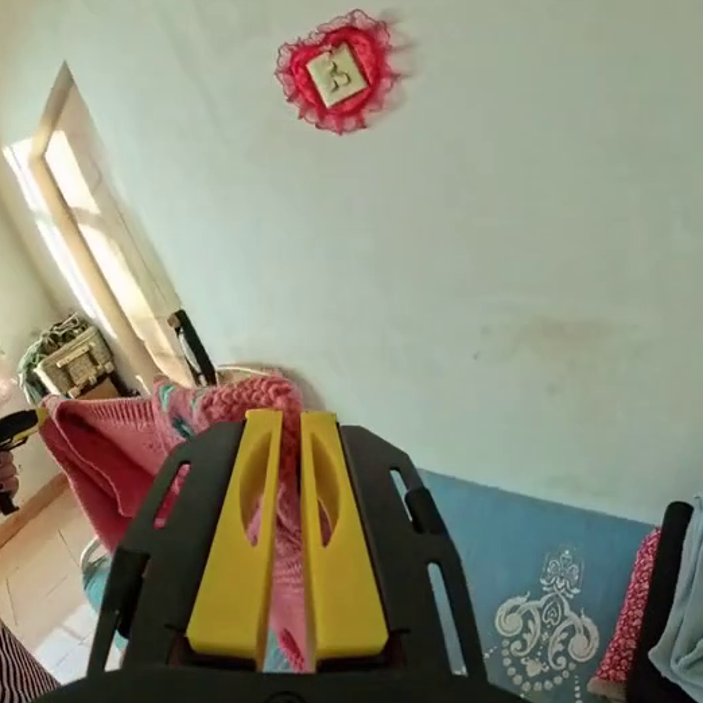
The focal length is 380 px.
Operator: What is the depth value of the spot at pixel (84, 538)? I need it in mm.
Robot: Roughly 1910 mm.
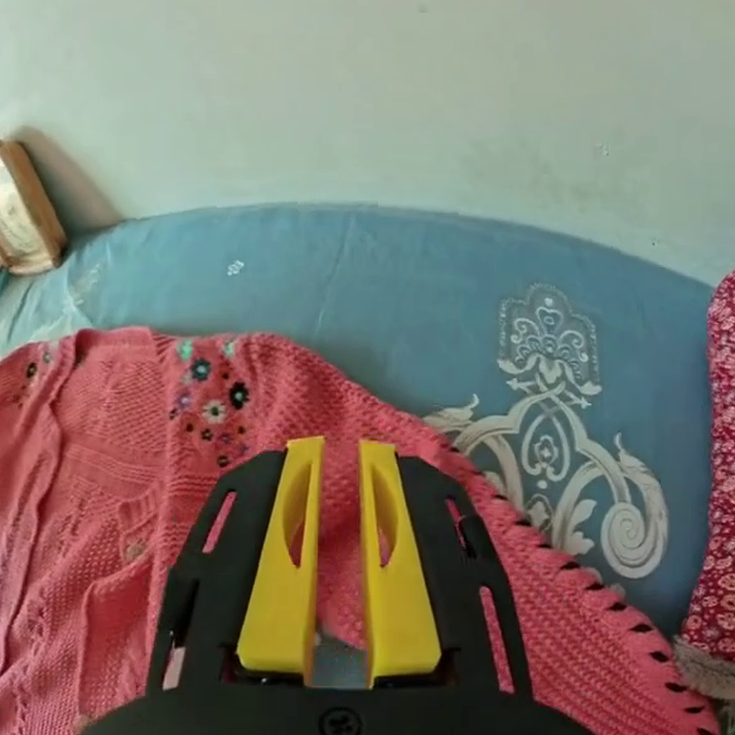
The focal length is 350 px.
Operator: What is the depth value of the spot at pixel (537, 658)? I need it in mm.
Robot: Roughly 147 mm.
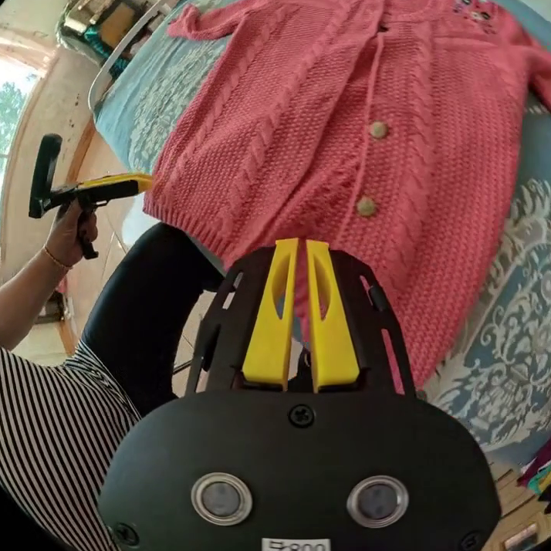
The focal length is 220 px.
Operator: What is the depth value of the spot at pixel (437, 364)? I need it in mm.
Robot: Roughly 173 mm.
